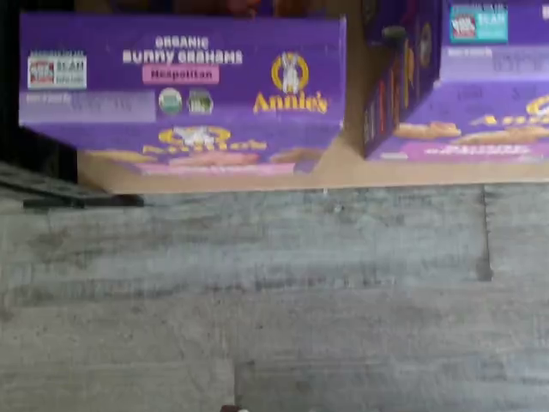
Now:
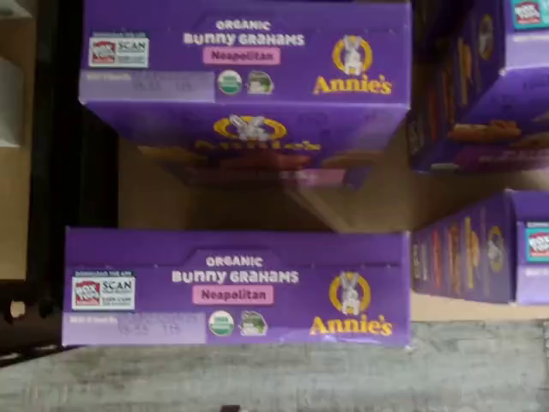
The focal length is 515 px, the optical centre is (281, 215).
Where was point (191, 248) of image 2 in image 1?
[140, 34]
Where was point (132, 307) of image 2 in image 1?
[84, 89]
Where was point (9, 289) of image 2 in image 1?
out of view
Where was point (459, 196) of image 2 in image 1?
hidden
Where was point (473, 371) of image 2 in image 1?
[418, 243]
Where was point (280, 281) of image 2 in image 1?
[224, 65]
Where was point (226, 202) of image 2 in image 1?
hidden
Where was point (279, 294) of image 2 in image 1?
[223, 77]
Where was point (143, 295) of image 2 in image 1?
[95, 78]
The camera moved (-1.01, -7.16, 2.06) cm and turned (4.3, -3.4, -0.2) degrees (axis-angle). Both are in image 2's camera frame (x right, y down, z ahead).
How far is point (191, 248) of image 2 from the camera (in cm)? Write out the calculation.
In image 1: (140, 34)
Lens distortion: small
With the camera's turn undone = (140, 34) rotated by (-4.3, 3.4, 0.2) degrees = (176, 78)
Parallax in y = 78 - 248 = -170 px
Pixels from centre = 78 - 215 = -137 px
Depth = (focal length * move down - pixels from centre * move ahead) / parallax = (515 * (-7.16) - (-137) * 2.06) / (-170) = (-3687.4 - (-282.22)) / (-170) = -3405.18 / (-170) = 20.0 cm
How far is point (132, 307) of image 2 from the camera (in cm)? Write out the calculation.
In image 1: (84, 89)
Lens distortion: small
With the camera's turn undone = (84, 89) rotated by (-4.3, 3.4, 0.2) degrees = (121, 131)
Parallax in y = 131 - 307 = -176 px
Pixels from centre = 131 - 215 = -84 px
Depth = (focal length * move down - pixels from centre * move ahead) / parallax = (515 * (-7.16) - (-84) * 2.06) / (-176) = (-3687.4 - (-173.04)) / (-176) = -3514.36 / (-176) = 20.0 cm
